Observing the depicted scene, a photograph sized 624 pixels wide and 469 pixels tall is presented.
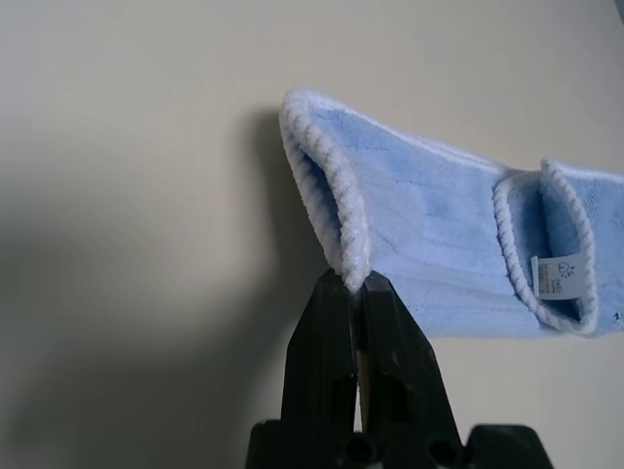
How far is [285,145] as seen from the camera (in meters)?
0.13

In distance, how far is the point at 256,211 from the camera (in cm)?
13.7

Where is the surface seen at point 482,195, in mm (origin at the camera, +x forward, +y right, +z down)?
(172, 76, -17)

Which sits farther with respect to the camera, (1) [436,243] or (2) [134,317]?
(1) [436,243]

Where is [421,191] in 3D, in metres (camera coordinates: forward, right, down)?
(0.150, 0.043, -0.017)

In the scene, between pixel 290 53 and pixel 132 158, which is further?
pixel 290 53

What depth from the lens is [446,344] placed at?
6.94 inches

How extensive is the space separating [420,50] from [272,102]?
0.410 feet

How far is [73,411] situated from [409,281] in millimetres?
106

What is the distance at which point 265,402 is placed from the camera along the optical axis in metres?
0.12

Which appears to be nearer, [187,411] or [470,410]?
[187,411]

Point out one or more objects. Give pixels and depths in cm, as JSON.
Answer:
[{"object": "white edging", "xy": [354, 235], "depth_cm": 11.1}]

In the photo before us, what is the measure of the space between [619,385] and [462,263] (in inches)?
8.36

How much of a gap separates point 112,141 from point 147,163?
1.1cm

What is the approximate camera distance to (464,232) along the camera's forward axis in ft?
0.52

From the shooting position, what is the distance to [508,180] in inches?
7.40

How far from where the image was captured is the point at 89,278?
0.340 feet

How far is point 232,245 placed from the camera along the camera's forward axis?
129 mm
